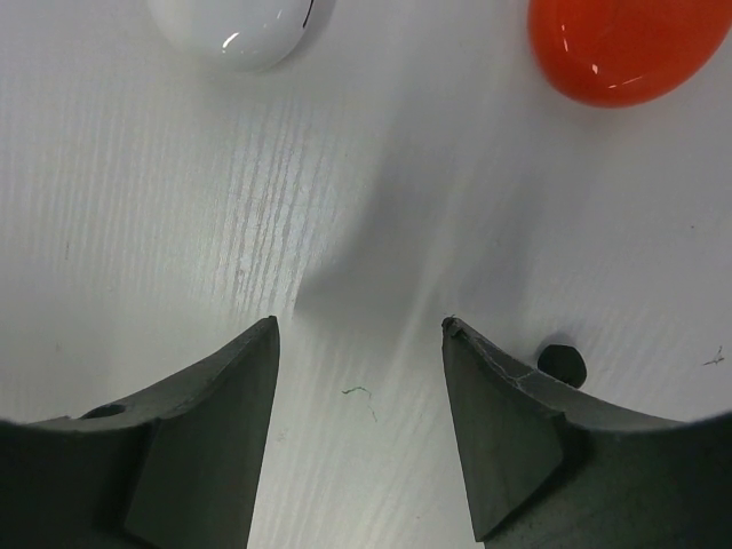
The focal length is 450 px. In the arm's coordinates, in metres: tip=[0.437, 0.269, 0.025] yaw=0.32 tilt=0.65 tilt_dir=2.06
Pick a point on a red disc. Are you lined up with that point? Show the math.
Red disc: pixel (606, 52)
Where the gripper would land if lowered straight down: (364, 314)
Gap right in the picture ~ 0.064 m
Gap up in the picture ~ 0.082 m
Picture right, in the arm's axes = (cos(yaw), sin(yaw)) = (cos(0.32), sin(0.32)) = (0.949, 0.315)
Picture up, in the arm's axes = (-sin(yaw), cos(yaw)) = (-0.315, 0.949)
Move = gap right * picture right + gap up * picture up = 0.064 * (0.949, 0.315) + 0.082 * (-0.315, 0.949) = (0.035, 0.098) m
Target = tip + move = (0.437, 0.269) + (0.035, 0.098) = (0.472, 0.367) m
Length of the move = sqrt(0.035**2 + 0.098**2) = 0.104 m
Lined up (within 0.02 m)? 0.104 >= 0.02, so no
